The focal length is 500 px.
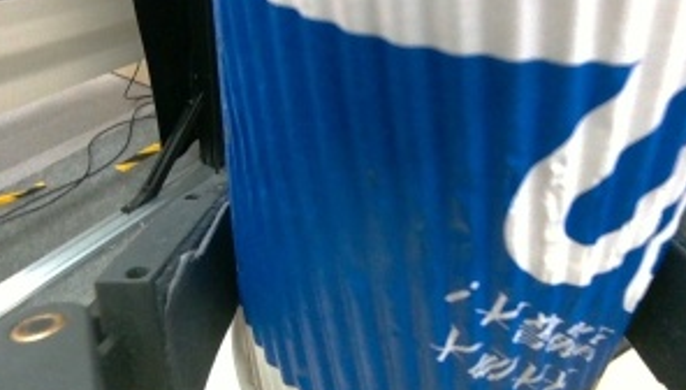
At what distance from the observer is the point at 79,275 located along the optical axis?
137.1 cm

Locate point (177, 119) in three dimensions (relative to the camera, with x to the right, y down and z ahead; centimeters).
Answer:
(-53.9, -24.7, 166.7)

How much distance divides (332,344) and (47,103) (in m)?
2.29

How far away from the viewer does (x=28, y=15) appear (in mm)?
1460

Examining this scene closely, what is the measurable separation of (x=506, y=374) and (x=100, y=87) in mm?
2373

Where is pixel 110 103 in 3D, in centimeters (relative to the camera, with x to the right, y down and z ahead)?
(-94.5, -37.5, 208.4)

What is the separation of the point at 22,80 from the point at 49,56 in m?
0.11

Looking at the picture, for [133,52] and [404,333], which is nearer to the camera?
[404,333]

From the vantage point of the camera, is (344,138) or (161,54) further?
(161,54)

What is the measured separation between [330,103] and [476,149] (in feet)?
0.05

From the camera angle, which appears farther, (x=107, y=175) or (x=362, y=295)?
(x=107, y=175)

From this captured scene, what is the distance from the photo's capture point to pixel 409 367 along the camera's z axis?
0.215 ft

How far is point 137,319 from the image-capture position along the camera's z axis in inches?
2.72

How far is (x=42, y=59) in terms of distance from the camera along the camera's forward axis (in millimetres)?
1559

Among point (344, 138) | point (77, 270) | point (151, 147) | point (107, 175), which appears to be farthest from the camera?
point (151, 147)

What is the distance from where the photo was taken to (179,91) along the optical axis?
5.266ft

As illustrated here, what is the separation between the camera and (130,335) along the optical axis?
0.07 metres

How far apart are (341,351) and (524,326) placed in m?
0.02

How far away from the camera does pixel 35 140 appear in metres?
1.83

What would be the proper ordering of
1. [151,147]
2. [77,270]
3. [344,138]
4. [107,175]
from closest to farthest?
[344,138]
[77,270]
[107,175]
[151,147]

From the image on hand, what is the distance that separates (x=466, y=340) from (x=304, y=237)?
24mm

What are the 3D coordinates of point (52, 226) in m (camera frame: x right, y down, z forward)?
(-0.843, 0.090, 1.506)

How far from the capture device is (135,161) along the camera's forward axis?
1.81m
